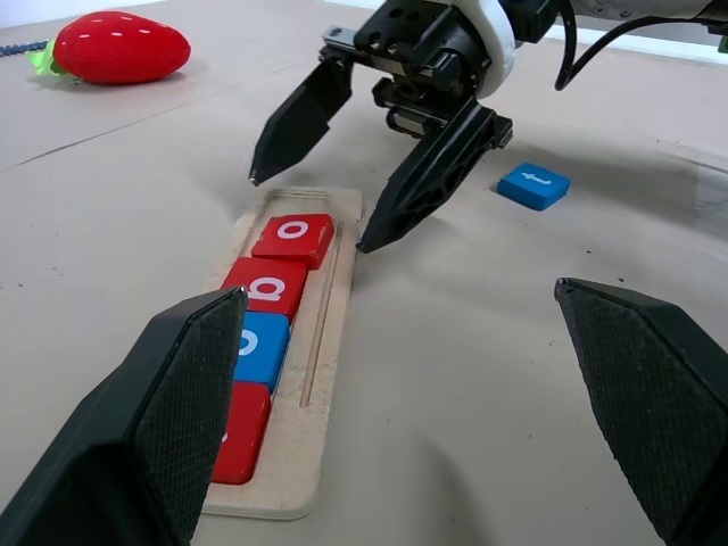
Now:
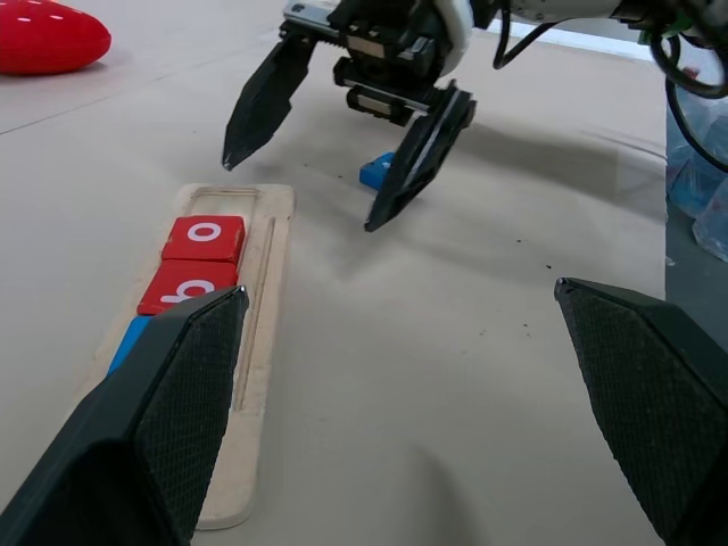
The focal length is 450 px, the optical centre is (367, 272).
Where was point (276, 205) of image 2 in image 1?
[345, 208]
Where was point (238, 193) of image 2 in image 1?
[309, 196]
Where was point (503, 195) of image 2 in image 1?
[575, 204]
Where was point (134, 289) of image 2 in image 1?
[208, 283]
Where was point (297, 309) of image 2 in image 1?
[363, 311]
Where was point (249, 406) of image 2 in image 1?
[316, 403]
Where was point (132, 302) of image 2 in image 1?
hidden
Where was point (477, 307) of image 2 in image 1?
[548, 317]
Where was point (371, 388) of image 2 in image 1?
[437, 393]
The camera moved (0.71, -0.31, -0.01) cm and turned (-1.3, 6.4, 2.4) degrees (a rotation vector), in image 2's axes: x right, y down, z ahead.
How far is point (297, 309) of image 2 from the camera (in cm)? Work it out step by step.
In image 1: (363, 311)
Lens distortion: small
Corrected for the turn = (363, 311) rotated by (1.3, -6.4, -2.4) degrees = (314, 302)
Parallax in x = 314 − 297 = 17 px
Pixels from centre = 314 − 367 = -53 px
Depth = (focal length × move right − pixels from centre × move ahead) / parallax = (450 × 0.71 − (-53) × (-0.01)) / 17 = (319.5 − 0.53) / 17 = 318.97 / 17 = 18.8 cm
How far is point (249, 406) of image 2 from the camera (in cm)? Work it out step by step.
In image 1: (316, 403)
Lens distortion: small
Corrected for the turn = (316, 403) rotated by (1.3, -6.4, -2.4) degrees = (270, 397)
Parallax in x = 270 − 249 = 21 px
Pixels from centre = 270 − 367 = -97 px
Depth = (focal length × move right − pixels from centre × move ahead) / parallax = (450 × 0.71 − (-97) × (-0.01)) / 21 = (319.5 − 0.97) / 21 = 318.53 / 21 = 15.2 cm
